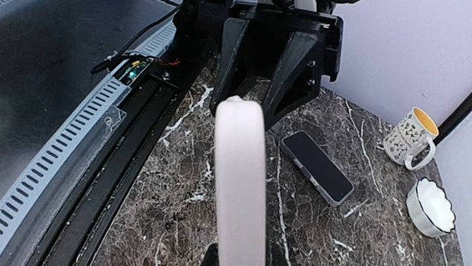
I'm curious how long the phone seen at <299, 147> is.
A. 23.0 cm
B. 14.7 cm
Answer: B. 14.7 cm
